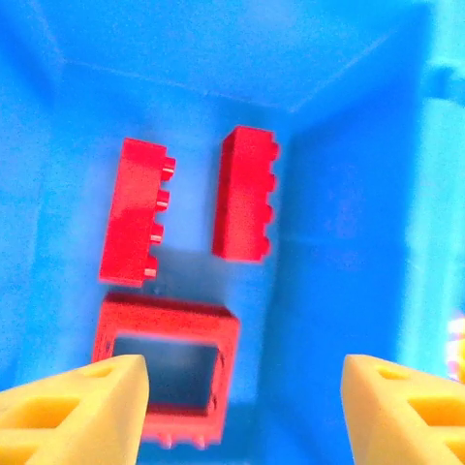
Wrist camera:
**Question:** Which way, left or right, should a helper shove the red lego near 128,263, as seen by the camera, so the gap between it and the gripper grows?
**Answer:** left

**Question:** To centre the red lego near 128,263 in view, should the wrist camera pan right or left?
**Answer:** left

